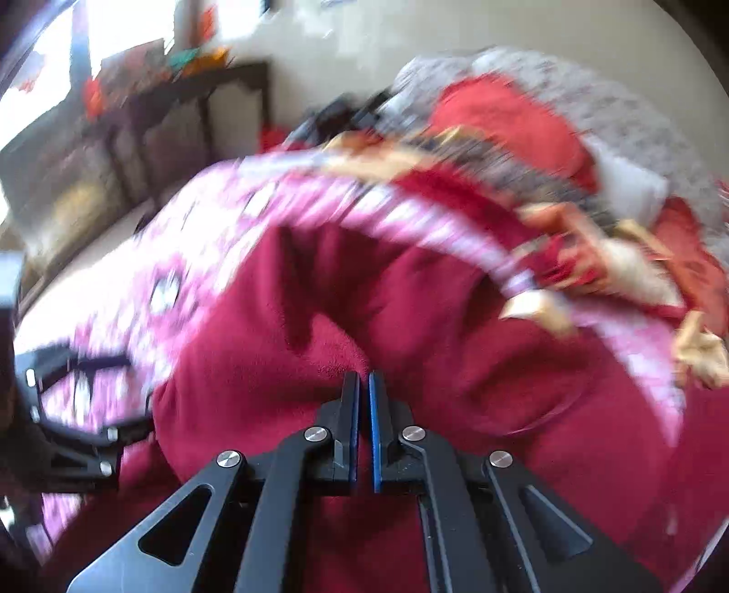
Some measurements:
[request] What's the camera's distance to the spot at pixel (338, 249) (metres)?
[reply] 0.192 metres.
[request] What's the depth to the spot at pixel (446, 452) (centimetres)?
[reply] 6.7 centimetres.
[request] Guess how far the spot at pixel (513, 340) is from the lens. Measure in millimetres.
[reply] 149 millimetres.
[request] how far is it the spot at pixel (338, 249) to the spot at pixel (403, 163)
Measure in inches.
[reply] 5.4 inches.
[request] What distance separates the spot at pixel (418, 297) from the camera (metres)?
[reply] 0.173 metres.
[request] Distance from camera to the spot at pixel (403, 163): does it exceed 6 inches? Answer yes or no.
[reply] Yes.
